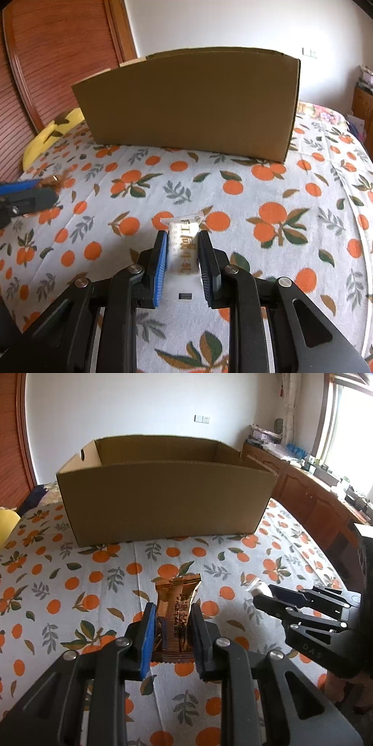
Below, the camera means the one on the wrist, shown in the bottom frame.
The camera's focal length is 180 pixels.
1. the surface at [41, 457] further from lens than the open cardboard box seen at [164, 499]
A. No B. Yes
B
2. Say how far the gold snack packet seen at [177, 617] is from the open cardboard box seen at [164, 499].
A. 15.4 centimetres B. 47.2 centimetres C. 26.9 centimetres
A
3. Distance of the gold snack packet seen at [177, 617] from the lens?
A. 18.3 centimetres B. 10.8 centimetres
B
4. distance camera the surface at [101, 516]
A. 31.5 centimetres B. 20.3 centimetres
B
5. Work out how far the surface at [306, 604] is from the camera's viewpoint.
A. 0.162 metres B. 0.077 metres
A
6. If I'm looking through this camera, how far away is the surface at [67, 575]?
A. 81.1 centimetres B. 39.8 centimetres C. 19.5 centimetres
C
